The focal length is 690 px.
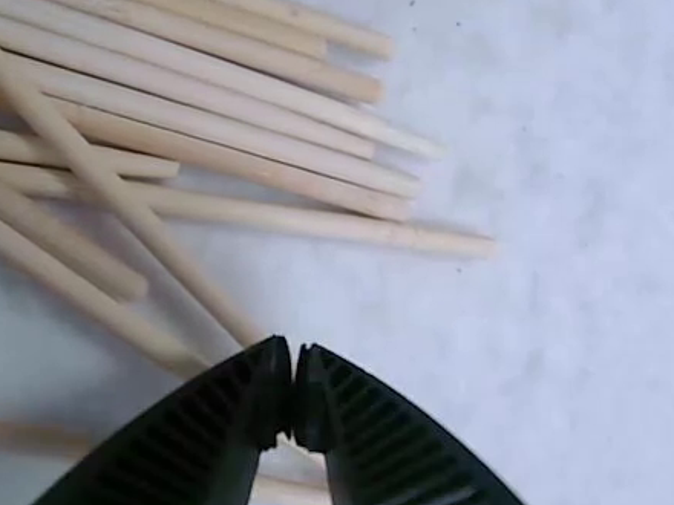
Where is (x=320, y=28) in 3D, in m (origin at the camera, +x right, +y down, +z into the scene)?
(-0.004, -0.049, 0.151)

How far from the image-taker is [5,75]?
126 millimetres

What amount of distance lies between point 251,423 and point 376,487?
0.087ft

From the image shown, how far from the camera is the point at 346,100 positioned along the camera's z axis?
6.17 inches

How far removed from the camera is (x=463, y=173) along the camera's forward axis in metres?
0.164

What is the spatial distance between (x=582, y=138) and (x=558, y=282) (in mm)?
36

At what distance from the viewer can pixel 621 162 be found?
17.6cm

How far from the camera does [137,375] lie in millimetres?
136

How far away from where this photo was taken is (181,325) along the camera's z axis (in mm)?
140

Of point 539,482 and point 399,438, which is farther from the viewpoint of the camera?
point 539,482

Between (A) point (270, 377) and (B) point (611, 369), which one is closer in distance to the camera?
(A) point (270, 377)

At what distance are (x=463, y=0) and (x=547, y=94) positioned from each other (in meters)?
0.031

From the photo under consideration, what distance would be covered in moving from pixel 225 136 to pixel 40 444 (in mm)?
69

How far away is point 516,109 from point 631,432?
8.4cm

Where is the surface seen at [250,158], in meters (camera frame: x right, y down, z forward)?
(-0.018, -0.019, 0.142)

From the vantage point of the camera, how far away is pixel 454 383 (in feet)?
0.519

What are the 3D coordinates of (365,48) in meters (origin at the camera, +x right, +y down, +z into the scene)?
(0.006, -0.046, 0.156)

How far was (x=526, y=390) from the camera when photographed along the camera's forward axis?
0.538 ft

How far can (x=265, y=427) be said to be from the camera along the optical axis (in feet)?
0.390

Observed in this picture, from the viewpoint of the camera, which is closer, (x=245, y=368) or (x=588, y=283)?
(x=245, y=368)

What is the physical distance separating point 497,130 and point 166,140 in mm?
79
